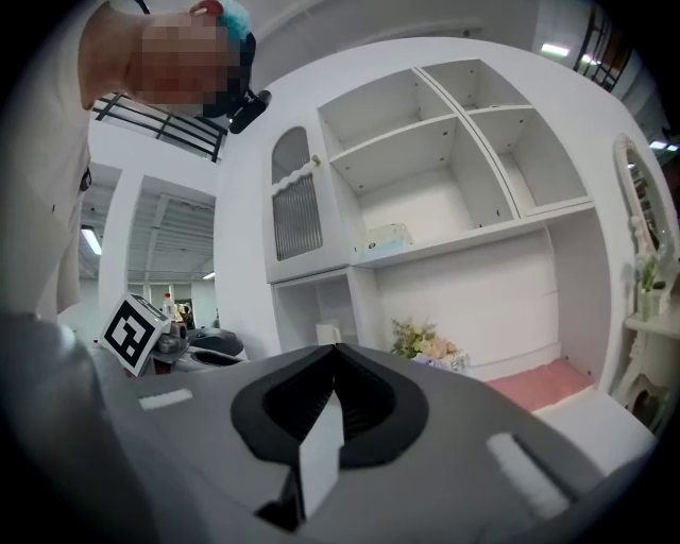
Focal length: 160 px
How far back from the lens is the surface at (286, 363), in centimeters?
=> The camera is 7.8 cm from the surface at (286, 363).
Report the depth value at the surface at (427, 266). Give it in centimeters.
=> Its depth is about 53.3 cm.
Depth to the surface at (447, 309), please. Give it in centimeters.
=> Close to 49.2 cm.
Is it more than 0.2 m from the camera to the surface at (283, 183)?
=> Yes
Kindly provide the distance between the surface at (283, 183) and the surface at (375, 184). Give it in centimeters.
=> It comes to 34.9 cm.
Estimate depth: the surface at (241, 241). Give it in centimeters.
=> It's roughly 105.3 cm from the lens.
